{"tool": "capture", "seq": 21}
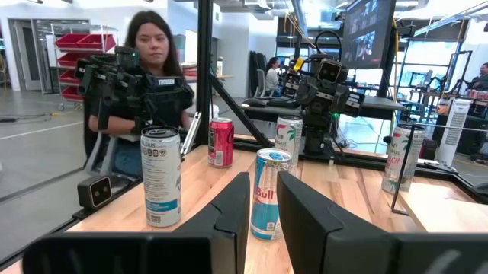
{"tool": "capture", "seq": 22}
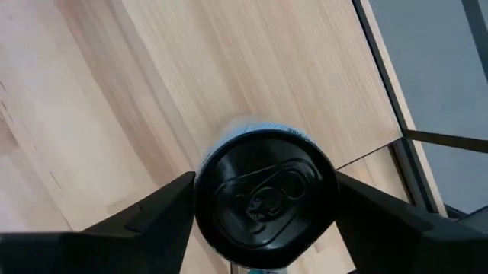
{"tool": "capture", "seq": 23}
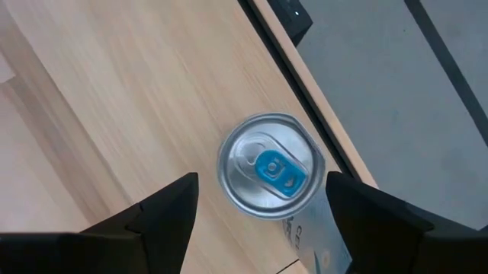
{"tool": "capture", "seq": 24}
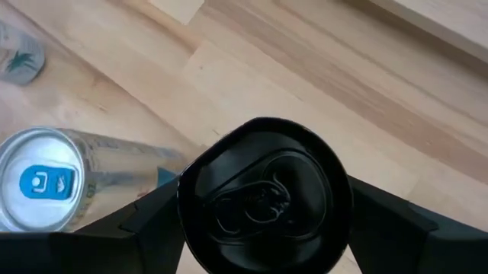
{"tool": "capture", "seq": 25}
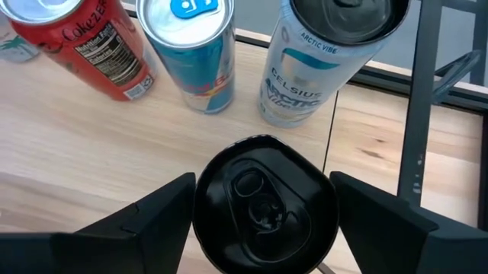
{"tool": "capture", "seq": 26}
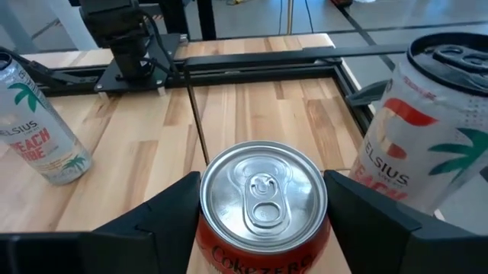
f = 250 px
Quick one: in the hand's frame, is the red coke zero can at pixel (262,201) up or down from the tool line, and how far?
0.002 meters down
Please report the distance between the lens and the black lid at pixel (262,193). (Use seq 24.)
0.082 meters
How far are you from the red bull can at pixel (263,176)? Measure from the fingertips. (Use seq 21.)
0.244 meters
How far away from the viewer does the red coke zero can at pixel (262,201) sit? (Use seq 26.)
0.097 meters
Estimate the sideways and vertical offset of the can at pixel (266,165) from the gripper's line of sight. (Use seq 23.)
0.001 meters right / 0.003 meters up
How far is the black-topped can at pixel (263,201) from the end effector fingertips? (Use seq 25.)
0.019 meters
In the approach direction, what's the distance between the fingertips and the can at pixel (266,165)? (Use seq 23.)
0.009 meters
